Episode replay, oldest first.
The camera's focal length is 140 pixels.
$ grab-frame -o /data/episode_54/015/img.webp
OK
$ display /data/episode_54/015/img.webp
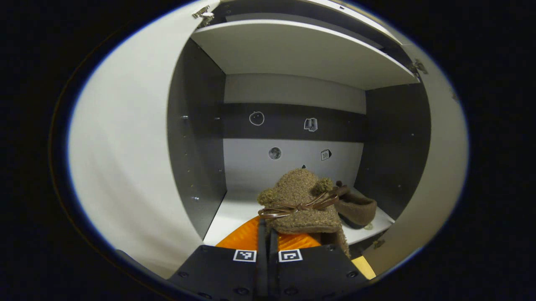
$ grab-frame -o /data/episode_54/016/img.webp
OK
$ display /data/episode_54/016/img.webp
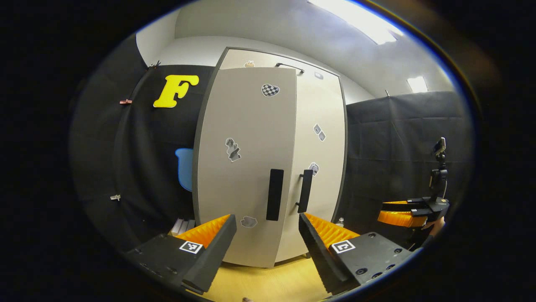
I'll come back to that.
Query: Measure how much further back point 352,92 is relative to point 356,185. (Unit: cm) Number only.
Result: 76.2
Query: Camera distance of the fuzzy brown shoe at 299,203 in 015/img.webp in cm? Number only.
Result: 11.9
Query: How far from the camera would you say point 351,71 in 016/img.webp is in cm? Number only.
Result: 164.4
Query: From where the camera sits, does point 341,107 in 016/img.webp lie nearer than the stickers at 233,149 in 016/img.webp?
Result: no
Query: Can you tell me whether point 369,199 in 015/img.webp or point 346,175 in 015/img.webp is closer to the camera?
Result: point 369,199 in 015/img.webp
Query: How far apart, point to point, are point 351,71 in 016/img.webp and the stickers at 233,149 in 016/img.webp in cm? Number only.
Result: 267.4
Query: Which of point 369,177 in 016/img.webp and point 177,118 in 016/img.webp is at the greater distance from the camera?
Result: point 369,177 in 016/img.webp
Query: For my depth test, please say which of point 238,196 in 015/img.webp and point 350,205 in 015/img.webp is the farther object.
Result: point 238,196 in 015/img.webp
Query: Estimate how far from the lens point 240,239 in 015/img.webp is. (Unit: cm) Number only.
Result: 8.6
